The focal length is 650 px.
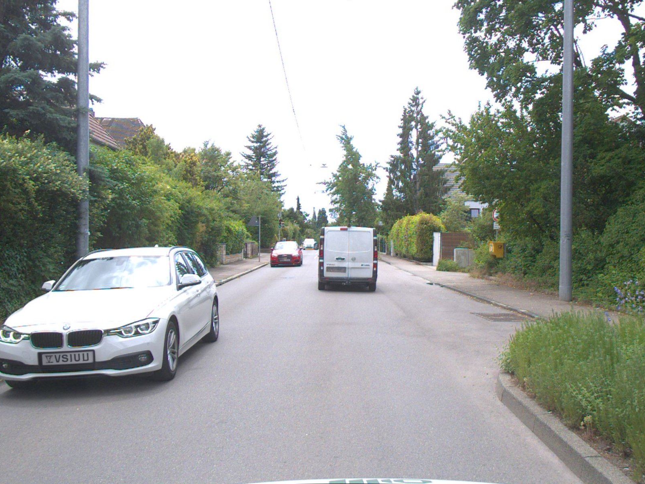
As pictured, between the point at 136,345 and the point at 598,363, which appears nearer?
the point at 598,363

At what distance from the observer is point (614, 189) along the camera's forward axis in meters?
18.2

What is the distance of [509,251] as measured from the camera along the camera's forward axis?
82.4ft

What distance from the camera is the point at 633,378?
438 centimetres

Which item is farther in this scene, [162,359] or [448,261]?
[448,261]

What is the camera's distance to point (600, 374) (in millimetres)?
4806

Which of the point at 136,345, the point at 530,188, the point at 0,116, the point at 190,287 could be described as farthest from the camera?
the point at 530,188

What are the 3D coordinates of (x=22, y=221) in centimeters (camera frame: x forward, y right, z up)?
(1266, -573, 37)

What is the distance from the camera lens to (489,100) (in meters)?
21.6

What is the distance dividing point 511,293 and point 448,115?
23.6ft

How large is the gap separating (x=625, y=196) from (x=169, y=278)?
13437mm

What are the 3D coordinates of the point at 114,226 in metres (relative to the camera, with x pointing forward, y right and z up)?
(18.70, -5.89, 0.41)

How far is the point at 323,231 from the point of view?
1963 centimetres

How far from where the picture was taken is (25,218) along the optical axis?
12052mm

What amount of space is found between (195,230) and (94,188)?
452 inches

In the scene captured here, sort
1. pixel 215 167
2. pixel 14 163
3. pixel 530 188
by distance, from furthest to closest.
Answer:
1. pixel 215 167
2. pixel 530 188
3. pixel 14 163

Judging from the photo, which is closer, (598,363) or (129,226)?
(598,363)

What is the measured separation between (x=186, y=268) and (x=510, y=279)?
51.2ft

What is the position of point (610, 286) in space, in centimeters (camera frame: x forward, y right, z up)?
(1444, 648, -95)

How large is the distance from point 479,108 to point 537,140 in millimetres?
2310

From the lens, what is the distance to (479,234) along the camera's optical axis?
3382cm

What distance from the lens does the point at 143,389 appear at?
6941mm

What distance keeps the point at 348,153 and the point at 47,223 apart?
150ft
